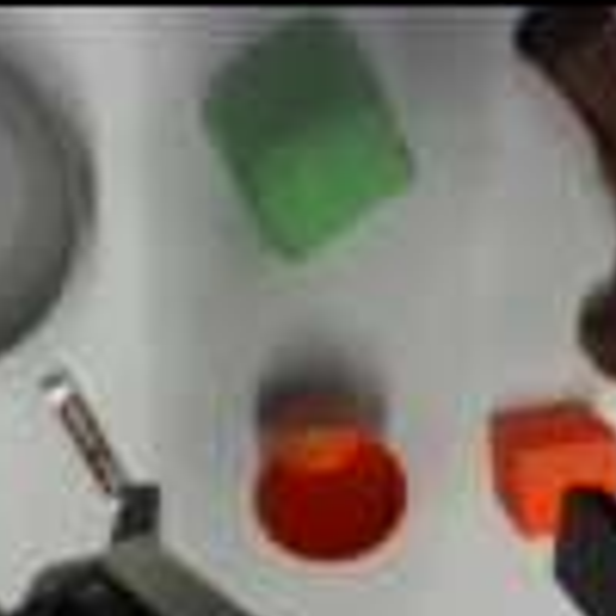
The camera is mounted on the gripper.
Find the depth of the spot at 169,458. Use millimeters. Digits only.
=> 448
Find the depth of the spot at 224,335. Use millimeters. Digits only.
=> 433
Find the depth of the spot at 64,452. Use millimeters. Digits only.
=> 440
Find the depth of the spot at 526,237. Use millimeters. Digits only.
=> 436
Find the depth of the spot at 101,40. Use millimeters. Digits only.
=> 387
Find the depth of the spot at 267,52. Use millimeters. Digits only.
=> 387
